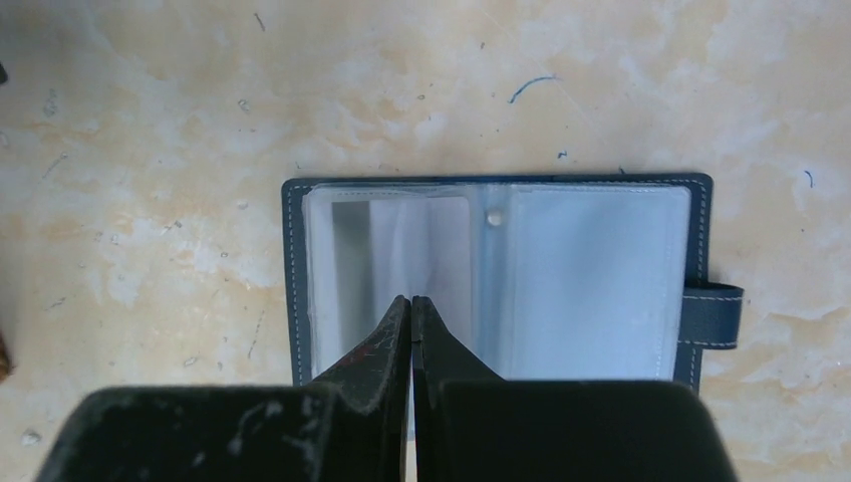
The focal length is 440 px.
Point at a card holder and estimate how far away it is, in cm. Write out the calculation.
Pixel: (618, 225)
Edges: (287, 285), (704, 281)
Apparent size = √((704 − 287)² + (285 − 281)²) = 417 px
Physical size ≈ 16.0 cm
Depth = focal length × physical size ÷ apparent size = 440 × 16.0 ÷ 417 = 16.9 cm
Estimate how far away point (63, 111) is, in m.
0.170
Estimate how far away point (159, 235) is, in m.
0.175
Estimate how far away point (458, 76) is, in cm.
16.0
